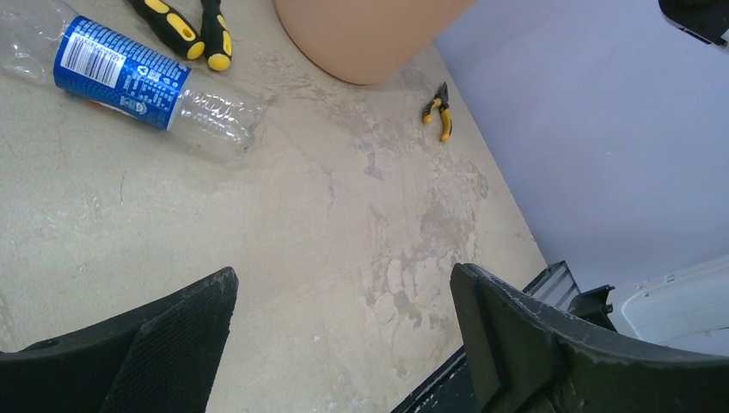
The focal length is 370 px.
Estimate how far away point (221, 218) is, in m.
0.33
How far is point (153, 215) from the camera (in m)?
0.29
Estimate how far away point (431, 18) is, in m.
0.43
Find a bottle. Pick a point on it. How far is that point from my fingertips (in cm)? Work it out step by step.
Where the fingertips would meet: at (350, 269), depth ≈ 14.8 cm
Bottle: at (62, 51), depth ≈ 25.1 cm
Forward = object depth − fingertip depth = 25.1 − 14.8 = 10.3 cm
Right of the fingertips ≈ -20.3 cm
Down from the fingertips ≈ -13.2 cm
Distance = √(forward² + right² + down²) = √(10.3² + (-20.3)² + (-13.2)²) = 26.3 cm
